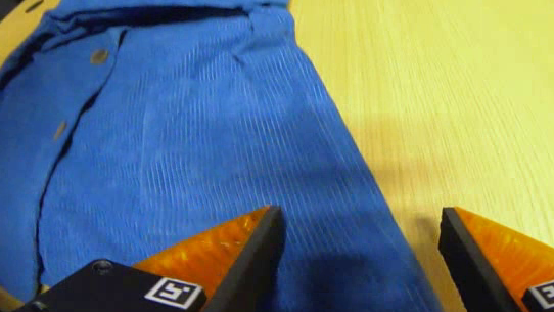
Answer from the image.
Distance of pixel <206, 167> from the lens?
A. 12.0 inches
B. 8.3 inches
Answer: B
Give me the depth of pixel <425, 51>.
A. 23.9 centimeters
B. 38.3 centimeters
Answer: A
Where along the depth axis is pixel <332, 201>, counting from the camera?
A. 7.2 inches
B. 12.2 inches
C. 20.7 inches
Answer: A
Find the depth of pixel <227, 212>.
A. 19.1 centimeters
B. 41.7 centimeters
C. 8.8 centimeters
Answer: A
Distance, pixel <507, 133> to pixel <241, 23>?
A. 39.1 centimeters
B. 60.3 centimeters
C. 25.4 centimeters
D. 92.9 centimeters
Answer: C
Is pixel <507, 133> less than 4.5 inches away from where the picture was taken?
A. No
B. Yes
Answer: A
